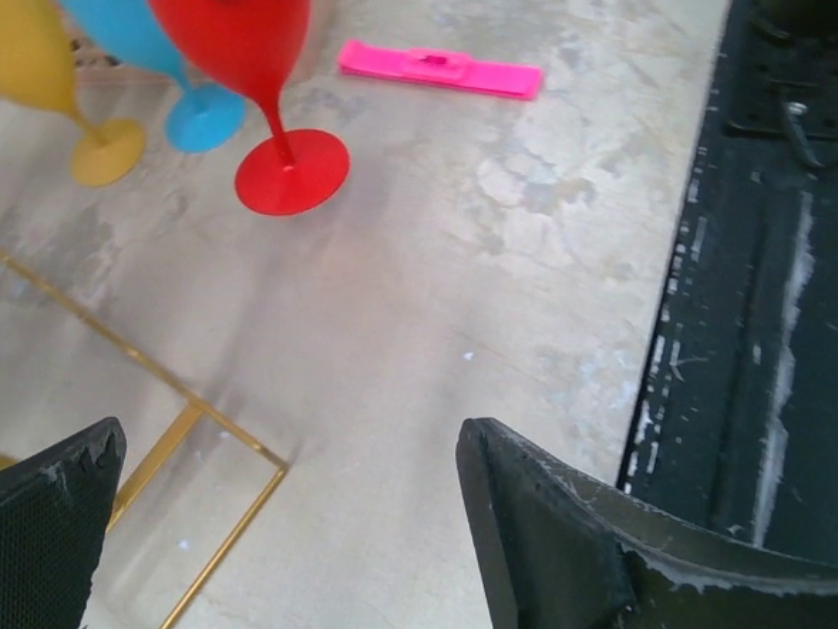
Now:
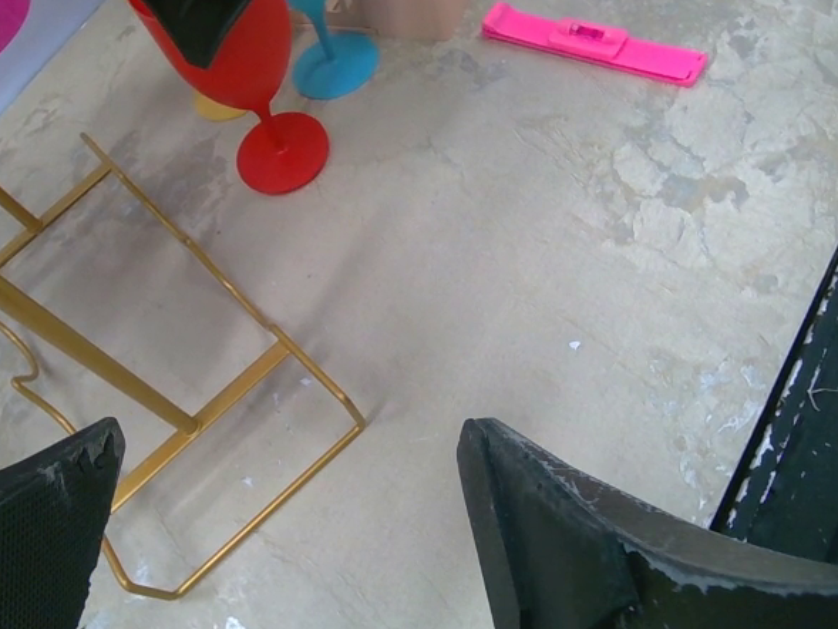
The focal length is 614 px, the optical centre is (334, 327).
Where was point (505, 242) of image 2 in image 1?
[391, 268]
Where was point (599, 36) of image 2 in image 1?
[445, 62]
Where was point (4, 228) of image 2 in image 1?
out of view
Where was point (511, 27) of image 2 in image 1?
[365, 62]
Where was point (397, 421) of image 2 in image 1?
[318, 458]
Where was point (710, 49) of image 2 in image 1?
[543, 63]
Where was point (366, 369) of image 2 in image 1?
[280, 412]
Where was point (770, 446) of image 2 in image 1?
[649, 419]
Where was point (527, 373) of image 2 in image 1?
[430, 390]
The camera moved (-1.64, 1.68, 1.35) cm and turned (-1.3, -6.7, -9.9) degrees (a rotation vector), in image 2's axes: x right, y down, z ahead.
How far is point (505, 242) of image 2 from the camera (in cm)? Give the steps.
In image 1: (391, 268)
Lens distortion: small
Without the rotation = (391, 268) rotated by (1.3, 6.7, 9.9) degrees = (475, 270)
Disparity in x = 475 − 505 = -30 px
Pixels from centre = 475 − 334 = 141 px
Depth = (focal length × move right − pixels from centre × move ahead) ÷ disparity = (614 × (-1.64) − 141 × 1.35) ÷ (-30) = (-1006.96 − 190.35) ÷ (-30) = -1197.31 ÷ (-30) = 39.9 cm
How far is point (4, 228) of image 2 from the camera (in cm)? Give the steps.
In image 1: out of view, so can't triangulate
Depth ≈ 54.5 cm
